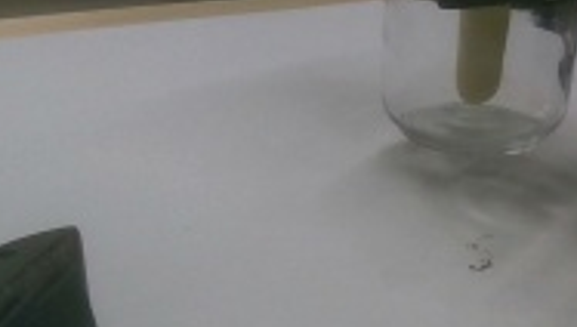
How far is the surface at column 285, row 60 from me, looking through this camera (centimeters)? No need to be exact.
44
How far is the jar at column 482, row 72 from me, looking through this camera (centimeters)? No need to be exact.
27
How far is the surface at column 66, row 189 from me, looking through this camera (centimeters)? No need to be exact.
27
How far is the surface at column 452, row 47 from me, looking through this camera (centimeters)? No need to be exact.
27
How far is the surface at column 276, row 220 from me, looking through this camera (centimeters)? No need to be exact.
27
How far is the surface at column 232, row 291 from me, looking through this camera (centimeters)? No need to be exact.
22
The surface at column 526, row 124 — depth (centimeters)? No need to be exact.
28
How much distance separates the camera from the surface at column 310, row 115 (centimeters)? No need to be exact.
37
